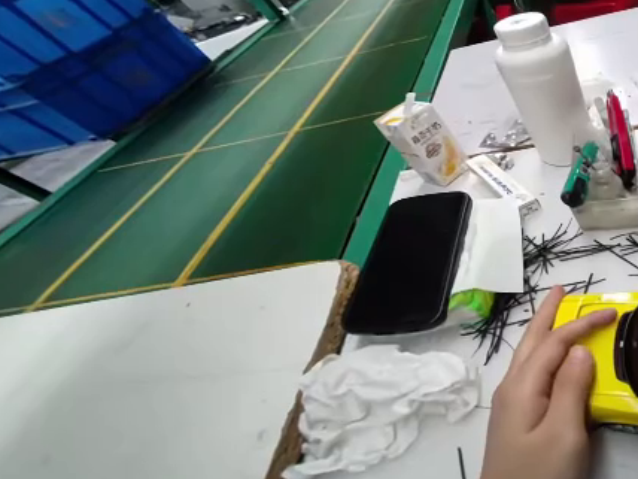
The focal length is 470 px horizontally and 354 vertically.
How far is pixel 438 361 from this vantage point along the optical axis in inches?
12.88

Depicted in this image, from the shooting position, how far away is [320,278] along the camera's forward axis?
493 mm

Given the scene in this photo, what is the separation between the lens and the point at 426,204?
445 millimetres

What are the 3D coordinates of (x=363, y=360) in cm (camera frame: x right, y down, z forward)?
(3.1, 11.2, 37.1)

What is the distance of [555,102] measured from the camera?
37.4 centimetres

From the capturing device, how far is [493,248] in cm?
36.6

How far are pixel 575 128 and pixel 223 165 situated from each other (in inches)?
24.20

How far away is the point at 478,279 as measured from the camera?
1.152ft

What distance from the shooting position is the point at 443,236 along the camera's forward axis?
0.402 m

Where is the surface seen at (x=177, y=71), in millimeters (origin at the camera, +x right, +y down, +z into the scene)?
(-300, -516, 1332)

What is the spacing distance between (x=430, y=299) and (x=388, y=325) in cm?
3.8

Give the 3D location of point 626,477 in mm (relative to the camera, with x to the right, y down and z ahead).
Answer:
(153, 174, 231)

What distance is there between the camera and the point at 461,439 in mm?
307

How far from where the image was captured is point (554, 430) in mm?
213
